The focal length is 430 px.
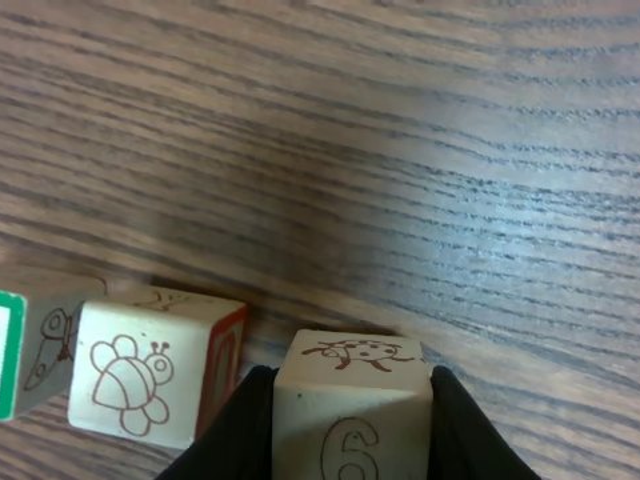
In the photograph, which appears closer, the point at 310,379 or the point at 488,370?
the point at 310,379

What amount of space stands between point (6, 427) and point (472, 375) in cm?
14.1

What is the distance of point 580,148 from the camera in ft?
0.370

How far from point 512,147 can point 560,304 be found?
0.045 meters

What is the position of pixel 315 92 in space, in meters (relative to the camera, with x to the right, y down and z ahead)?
(-0.001, -0.041, 0.121)

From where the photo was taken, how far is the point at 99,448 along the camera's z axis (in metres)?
0.132

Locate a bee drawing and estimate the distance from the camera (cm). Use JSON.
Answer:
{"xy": [136, 384], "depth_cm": 9.7}

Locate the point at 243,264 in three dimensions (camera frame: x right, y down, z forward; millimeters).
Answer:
(-22, 7, 125)

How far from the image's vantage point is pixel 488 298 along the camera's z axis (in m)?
0.117

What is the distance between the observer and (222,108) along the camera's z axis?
0.125m

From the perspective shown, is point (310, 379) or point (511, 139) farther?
point (511, 139)

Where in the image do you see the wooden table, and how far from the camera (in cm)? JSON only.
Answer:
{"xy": [512, 175], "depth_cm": 11.5}

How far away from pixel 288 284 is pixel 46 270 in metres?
0.073

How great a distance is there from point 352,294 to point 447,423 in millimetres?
53

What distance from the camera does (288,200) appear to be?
0.403 ft

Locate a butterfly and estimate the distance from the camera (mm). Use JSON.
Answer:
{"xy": [56, 342], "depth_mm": 112}

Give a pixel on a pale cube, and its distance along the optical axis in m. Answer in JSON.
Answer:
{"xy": [348, 391], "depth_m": 0.081}

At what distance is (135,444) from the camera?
0.429ft

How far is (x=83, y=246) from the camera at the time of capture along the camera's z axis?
13.1cm

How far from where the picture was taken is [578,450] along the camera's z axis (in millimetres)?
115
